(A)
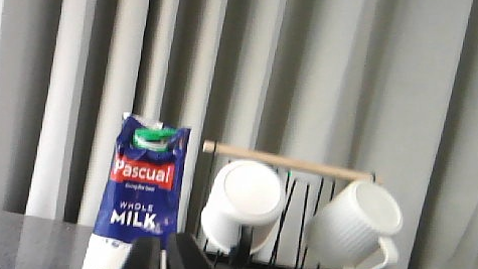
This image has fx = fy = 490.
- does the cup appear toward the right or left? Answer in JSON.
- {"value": "right"}
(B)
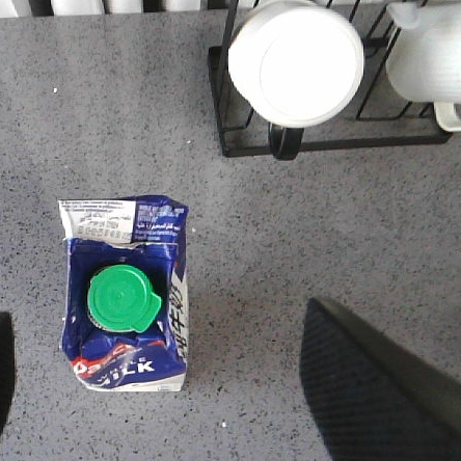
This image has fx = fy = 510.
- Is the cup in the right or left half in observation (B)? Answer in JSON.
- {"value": "right"}
